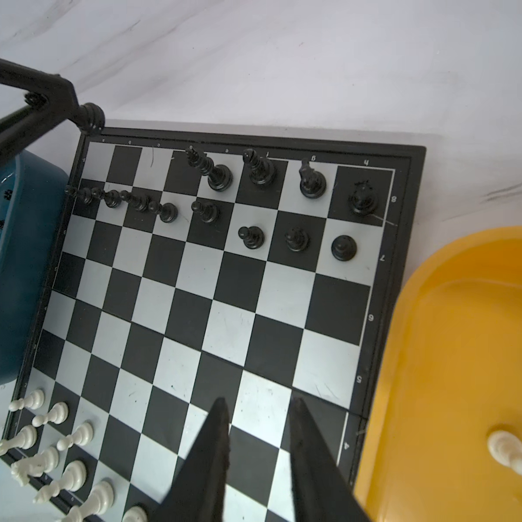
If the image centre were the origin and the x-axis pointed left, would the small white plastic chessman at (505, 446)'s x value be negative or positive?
Negative
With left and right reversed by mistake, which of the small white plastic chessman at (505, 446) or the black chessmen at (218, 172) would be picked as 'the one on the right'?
The black chessmen
